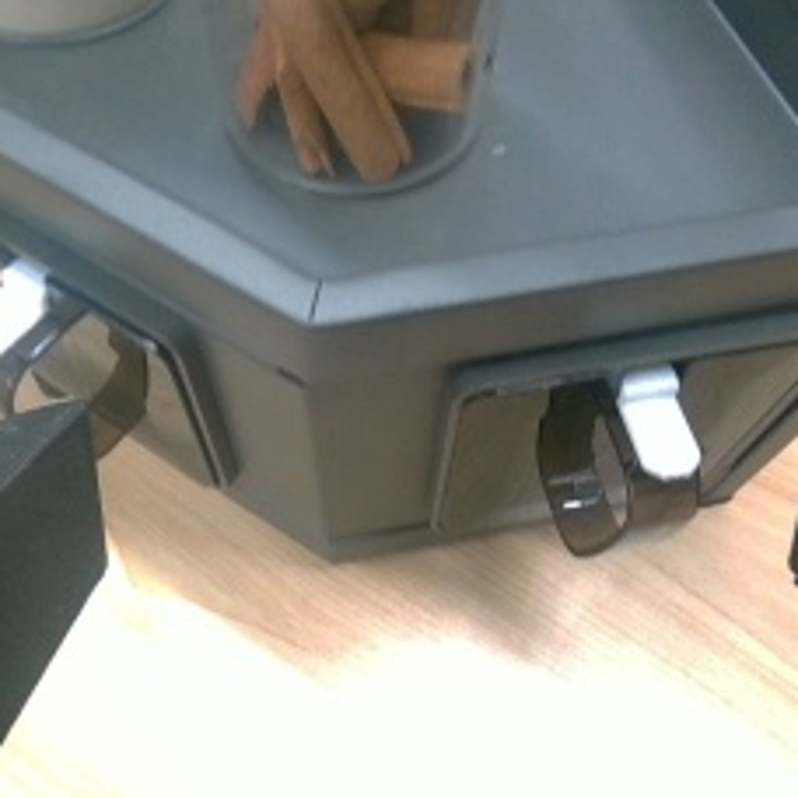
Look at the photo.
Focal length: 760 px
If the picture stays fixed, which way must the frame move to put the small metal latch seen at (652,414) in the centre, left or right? Right.
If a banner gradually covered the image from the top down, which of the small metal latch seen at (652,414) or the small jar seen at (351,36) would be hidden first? The small jar.
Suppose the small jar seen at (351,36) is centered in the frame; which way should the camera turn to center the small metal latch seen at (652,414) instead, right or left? Right.
